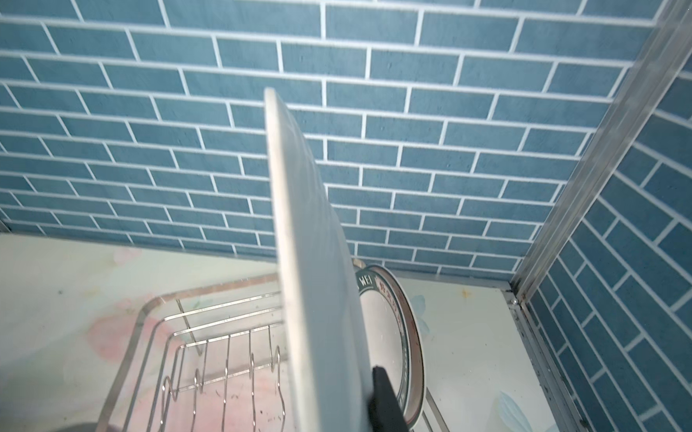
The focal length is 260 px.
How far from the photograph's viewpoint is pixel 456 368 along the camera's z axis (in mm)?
399

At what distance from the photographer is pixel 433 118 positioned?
41.0cm

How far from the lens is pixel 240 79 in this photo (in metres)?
0.413

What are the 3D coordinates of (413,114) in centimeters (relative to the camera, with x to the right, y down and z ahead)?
(10.6, -14.4, 40.9)

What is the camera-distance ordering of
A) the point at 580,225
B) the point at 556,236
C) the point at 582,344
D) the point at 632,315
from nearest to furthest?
the point at 632,315 → the point at 582,344 → the point at 580,225 → the point at 556,236

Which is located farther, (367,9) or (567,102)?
(567,102)

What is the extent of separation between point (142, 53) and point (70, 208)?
407 millimetres

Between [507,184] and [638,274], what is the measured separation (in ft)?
0.666

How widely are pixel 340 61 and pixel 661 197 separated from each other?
44.6cm

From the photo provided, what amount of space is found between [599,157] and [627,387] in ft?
1.001

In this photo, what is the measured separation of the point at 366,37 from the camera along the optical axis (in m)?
0.365

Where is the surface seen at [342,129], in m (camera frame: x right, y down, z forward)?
(-0.004, -0.129, 0.433)

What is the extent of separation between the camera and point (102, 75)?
0.437m

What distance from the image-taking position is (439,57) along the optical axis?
367 mm

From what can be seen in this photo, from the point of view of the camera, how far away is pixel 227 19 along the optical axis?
14.76 inches

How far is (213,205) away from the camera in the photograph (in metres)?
0.549

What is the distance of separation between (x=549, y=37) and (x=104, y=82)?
2.137 ft

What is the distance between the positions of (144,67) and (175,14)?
0.096 m

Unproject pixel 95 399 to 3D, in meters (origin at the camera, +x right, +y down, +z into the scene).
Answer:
(-0.341, 0.235, 0.357)

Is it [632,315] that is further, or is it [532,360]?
[532,360]

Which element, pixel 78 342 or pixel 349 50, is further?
pixel 78 342

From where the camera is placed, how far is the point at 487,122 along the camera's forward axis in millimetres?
403

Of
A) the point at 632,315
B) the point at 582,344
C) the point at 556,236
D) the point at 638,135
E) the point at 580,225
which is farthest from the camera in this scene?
the point at 556,236
